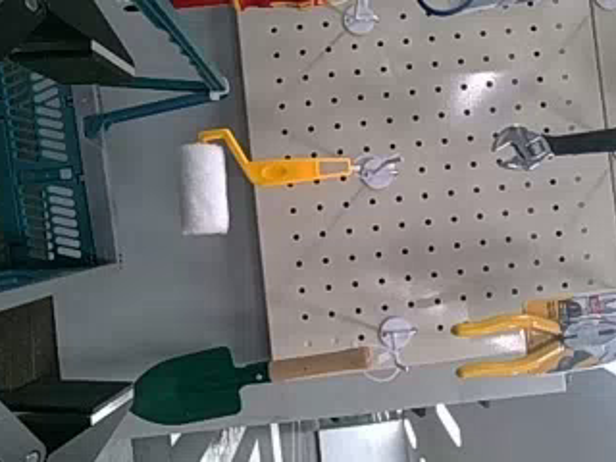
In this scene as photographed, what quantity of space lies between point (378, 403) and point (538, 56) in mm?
432

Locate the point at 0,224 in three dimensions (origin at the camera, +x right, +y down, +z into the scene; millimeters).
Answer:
(-259, -6, 370)

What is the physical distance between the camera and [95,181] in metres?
0.363

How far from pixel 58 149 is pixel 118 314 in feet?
0.689

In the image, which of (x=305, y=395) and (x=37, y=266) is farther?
(x=305, y=395)

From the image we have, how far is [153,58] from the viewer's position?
0.504m

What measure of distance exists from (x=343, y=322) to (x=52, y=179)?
11.89 inches

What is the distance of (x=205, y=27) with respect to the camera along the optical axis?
50.0 cm

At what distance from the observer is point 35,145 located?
0.368m

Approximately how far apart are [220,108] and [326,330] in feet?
0.928

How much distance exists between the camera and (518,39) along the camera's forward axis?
0.447 metres

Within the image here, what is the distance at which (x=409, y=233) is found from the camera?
447 mm

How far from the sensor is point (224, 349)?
0.367 metres

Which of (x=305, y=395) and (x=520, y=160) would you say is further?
(x=305, y=395)

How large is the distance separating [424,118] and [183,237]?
1.005 ft

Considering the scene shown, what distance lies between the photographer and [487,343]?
0.441 meters

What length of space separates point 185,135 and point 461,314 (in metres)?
0.374

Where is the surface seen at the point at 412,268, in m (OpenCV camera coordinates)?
(0.114, 0.041, 0.445)

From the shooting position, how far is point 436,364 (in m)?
0.470

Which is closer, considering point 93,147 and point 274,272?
point 93,147

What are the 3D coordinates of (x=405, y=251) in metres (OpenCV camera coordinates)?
(0.107, 0.022, 0.449)
